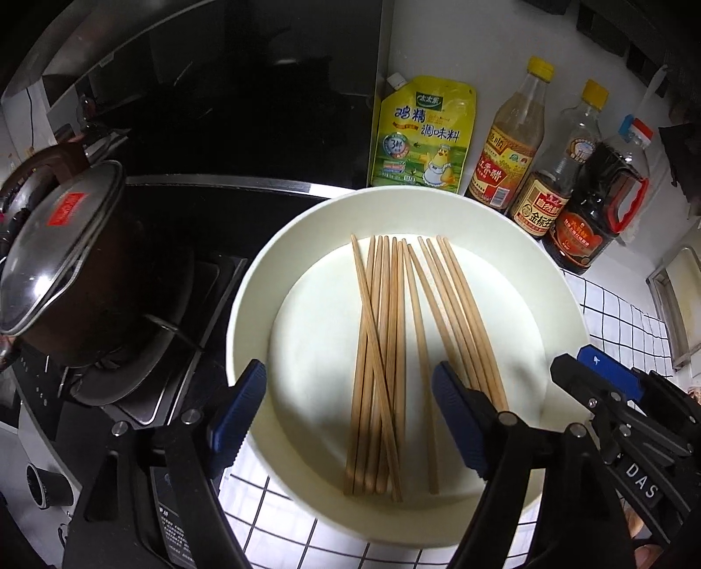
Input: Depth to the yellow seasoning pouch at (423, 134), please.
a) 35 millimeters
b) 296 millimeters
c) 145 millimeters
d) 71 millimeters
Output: b
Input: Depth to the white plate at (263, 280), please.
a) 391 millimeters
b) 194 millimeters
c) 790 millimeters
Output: b
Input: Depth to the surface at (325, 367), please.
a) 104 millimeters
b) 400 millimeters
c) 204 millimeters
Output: c
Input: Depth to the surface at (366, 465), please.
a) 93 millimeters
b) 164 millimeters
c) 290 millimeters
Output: b
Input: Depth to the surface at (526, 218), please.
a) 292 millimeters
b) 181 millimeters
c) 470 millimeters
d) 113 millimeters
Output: a
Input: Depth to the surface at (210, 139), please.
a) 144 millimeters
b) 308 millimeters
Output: b
